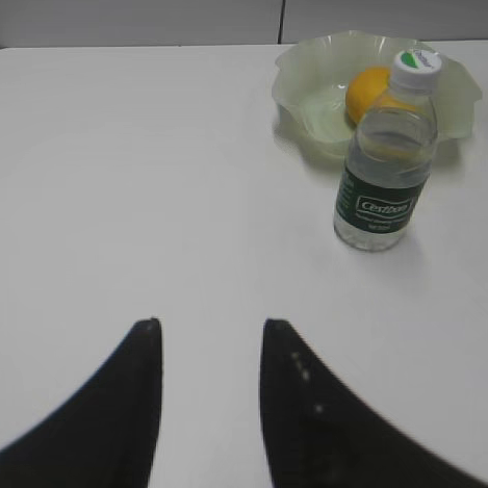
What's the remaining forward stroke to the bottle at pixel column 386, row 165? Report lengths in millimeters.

273 millimeters from the fingertips.

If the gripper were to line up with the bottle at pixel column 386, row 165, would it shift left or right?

Right, I think.

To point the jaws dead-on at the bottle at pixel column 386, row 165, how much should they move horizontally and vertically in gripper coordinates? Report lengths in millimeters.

The gripper should go 135 millimeters right and 24 millimeters down.

